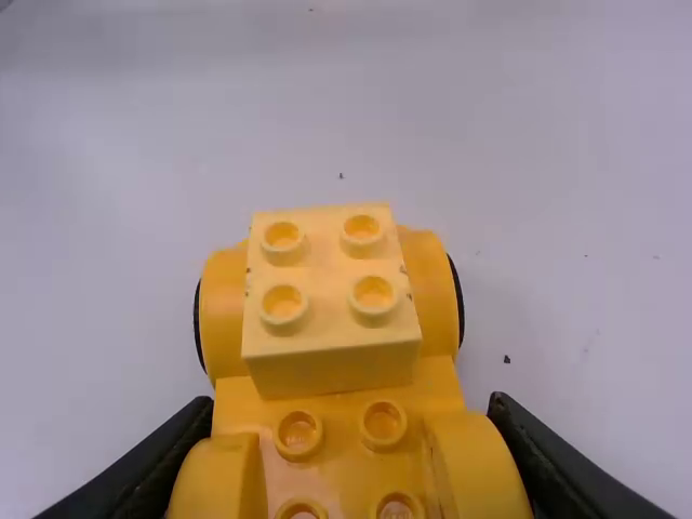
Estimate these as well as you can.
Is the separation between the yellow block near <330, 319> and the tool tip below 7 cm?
yes
